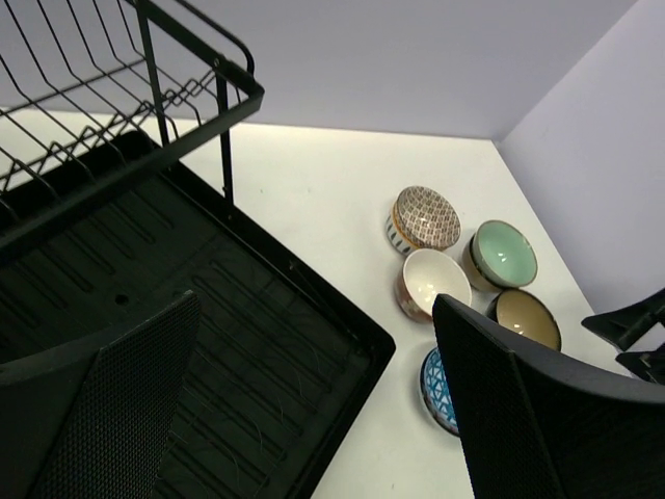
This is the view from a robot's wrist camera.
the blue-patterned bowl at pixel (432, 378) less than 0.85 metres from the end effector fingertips yes
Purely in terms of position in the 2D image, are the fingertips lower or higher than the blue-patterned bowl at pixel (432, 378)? higher
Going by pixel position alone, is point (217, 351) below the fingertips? yes
